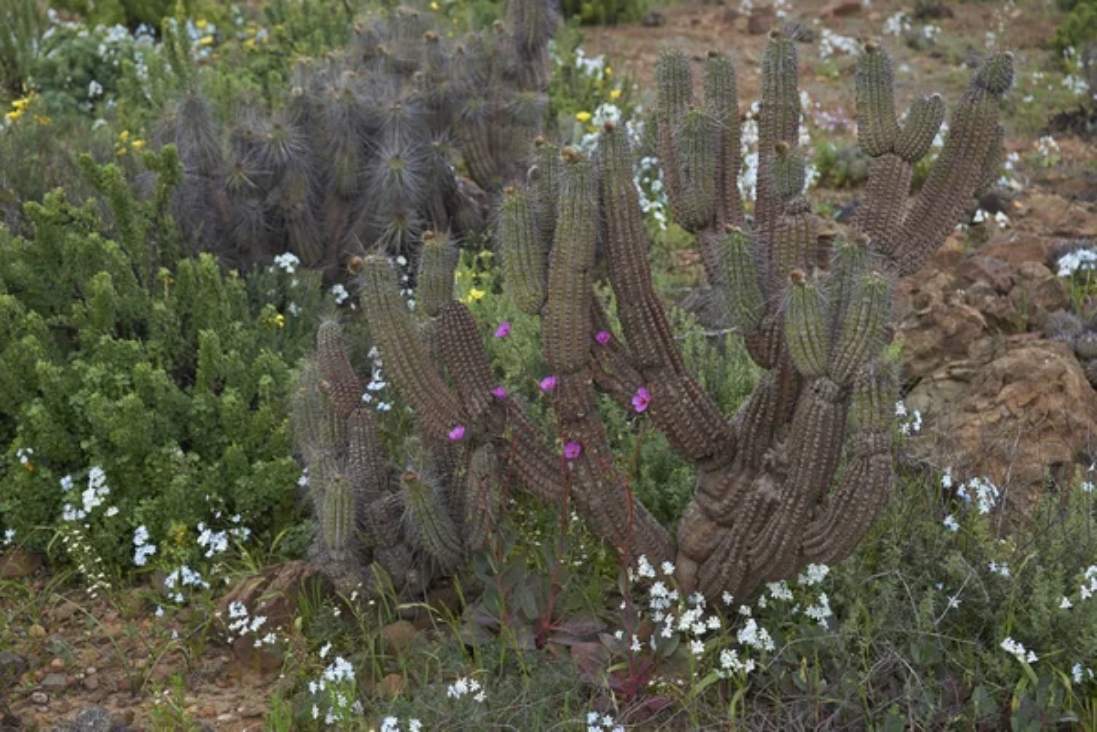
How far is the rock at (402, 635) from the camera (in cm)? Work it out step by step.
Opposite edges: (380, 635), (418, 635)
Real size ≈ 11.9 cm
Size in the image = 418 − 380 = 38 px
Focal length ≈ 1380 px
Depth = focal length × real size ÷ size in the image = 1380 × 11.9 ÷ 38 = 432.2 cm
